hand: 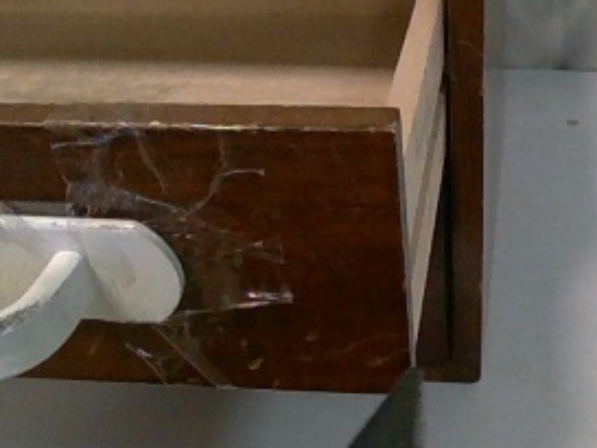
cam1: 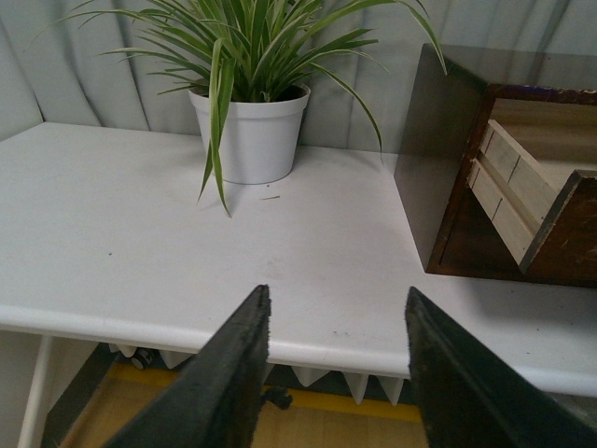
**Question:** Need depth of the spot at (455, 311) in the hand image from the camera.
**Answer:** 352 millimetres

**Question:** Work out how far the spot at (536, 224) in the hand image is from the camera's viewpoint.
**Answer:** 477 millimetres

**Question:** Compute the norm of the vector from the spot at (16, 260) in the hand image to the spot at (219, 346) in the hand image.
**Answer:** 49 millimetres

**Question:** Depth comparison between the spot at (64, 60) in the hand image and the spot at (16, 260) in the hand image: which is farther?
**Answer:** the spot at (64, 60) in the hand image

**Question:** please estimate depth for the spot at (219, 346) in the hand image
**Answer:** 218 millimetres

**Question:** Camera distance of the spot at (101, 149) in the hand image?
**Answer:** 192 millimetres

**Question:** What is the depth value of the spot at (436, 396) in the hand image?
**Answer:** 373 millimetres

